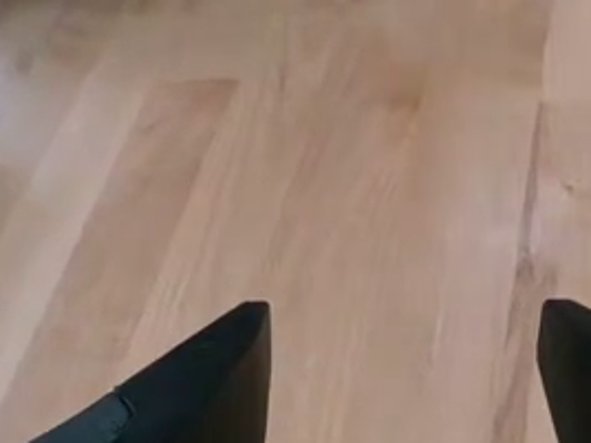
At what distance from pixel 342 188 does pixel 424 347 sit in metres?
0.08

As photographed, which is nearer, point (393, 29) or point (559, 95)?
point (559, 95)

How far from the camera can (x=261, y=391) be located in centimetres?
9.8

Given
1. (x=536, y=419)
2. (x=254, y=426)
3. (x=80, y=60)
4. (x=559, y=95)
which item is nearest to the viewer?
(x=254, y=426)

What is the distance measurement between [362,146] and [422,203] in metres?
0.04

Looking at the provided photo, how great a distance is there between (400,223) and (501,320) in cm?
5.5

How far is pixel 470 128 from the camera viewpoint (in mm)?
278

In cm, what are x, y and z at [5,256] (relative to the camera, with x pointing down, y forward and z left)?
(1.6, 33.0, 13.0)

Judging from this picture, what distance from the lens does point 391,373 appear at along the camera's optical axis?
0.23 meters

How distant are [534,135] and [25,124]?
261 millimetres

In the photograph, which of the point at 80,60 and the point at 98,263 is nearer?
the point at 98,263

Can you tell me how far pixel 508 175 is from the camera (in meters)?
0.26

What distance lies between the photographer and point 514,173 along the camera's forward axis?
0.853ft

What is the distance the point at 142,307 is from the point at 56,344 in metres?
0.04

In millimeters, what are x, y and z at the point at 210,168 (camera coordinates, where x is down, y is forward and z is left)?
(-23, 316, 36)

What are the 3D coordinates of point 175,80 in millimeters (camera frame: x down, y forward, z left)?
(-70, 361, 59)

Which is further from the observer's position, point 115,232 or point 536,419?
point 115,232

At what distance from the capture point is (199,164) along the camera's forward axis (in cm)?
32.0

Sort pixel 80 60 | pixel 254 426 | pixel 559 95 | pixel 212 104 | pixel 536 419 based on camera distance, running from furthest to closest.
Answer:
pixel 80 60, pixel 212 104, pixel 559 95, pixel 536 419, pixel 254 426

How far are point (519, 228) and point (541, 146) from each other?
0.121 feet

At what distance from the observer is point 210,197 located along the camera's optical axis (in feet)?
1.00

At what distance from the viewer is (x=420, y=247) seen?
0.26 metres

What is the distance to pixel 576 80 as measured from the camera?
27.4cm
